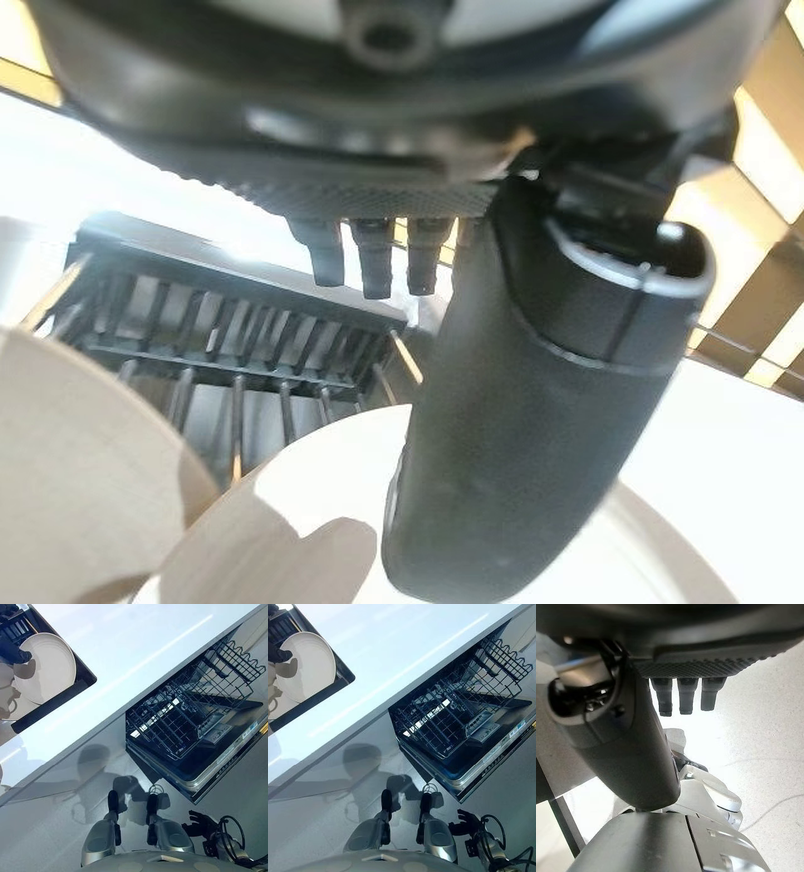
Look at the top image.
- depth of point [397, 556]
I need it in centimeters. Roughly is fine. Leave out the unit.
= 9
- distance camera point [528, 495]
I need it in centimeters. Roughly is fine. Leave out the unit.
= 7
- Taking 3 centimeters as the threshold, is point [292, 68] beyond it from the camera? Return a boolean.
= true
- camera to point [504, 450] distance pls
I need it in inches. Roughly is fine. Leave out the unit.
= 3
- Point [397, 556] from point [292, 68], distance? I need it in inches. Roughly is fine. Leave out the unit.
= 4
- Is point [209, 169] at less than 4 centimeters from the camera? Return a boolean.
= false
